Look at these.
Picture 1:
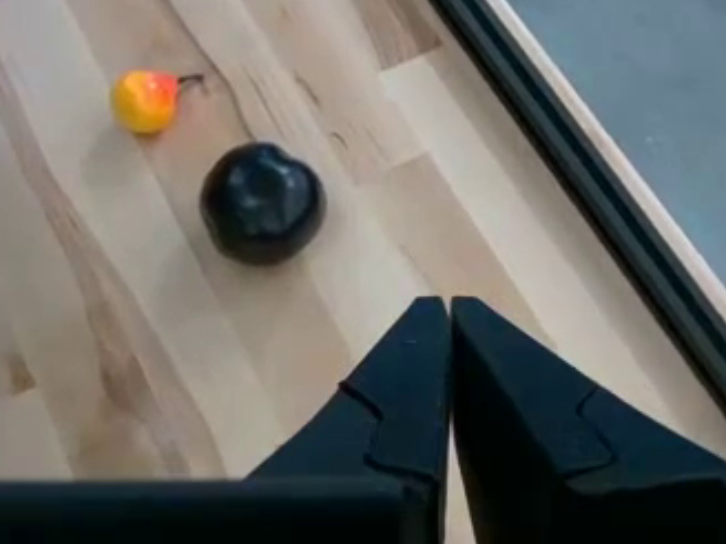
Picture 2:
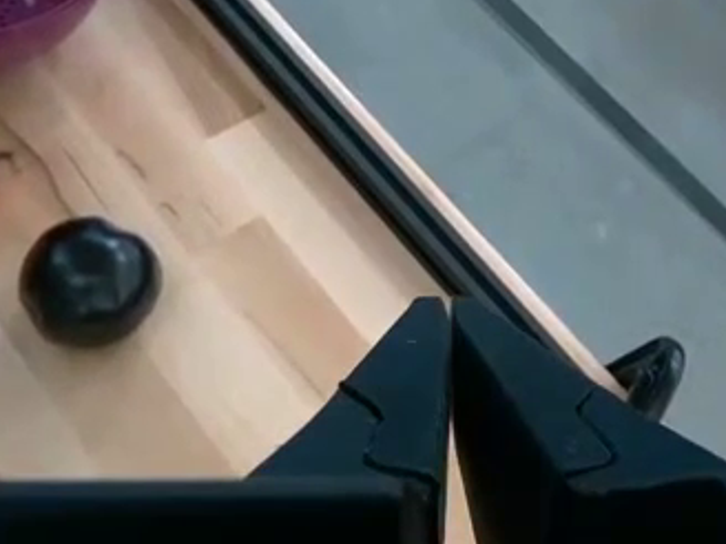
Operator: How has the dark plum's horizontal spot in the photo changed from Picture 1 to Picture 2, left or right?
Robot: Left
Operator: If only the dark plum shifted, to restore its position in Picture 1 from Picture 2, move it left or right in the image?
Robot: Right
